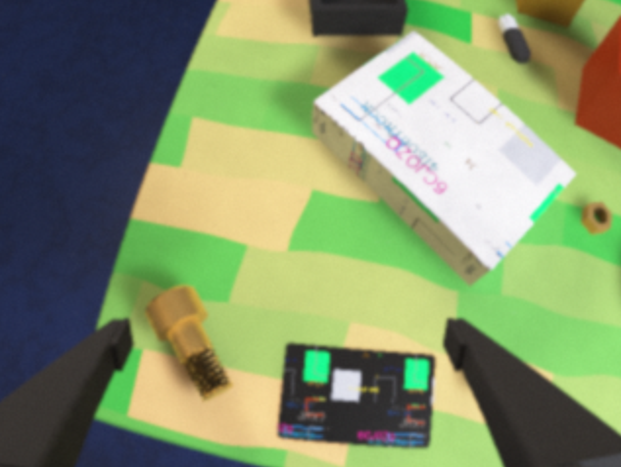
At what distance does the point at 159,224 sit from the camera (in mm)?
296

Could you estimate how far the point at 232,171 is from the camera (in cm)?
30.9

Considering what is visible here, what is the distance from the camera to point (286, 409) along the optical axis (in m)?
0.26

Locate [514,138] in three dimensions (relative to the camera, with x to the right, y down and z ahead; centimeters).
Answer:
(12.3, -5.9, 28.0)

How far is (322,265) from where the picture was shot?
289 mm

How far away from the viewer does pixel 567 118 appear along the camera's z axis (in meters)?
0.33

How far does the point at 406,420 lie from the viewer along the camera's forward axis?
0.848 feet

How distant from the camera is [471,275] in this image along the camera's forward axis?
27.4 centimetres

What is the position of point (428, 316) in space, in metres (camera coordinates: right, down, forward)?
(0.068, 0.048, 0.280)

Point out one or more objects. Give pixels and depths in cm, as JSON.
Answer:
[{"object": "nut", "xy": [600, 214], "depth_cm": 30.2}, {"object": "box", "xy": [441, 154], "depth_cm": 27.5}, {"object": "card", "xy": [357, 397], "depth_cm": 26.3}, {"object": "plug", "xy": [514, 40], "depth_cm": 33.9}, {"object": "bolt", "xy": [189, 338], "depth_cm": 24.8}]

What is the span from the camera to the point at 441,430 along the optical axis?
257 mm
